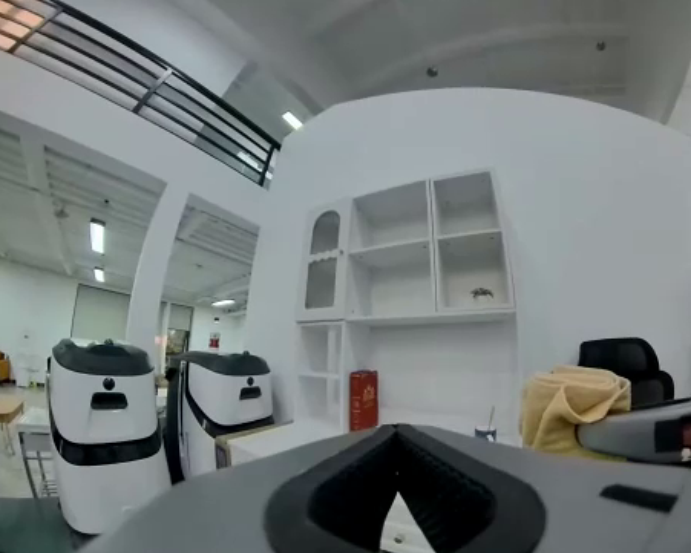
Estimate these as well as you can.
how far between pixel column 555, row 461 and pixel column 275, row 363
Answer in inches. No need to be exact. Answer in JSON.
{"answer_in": 72}
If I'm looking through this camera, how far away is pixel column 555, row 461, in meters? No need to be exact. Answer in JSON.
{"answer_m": 0.04}
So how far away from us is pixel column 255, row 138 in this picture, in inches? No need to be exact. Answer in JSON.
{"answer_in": 105}
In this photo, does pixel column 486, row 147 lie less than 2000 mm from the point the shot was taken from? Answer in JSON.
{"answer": true}
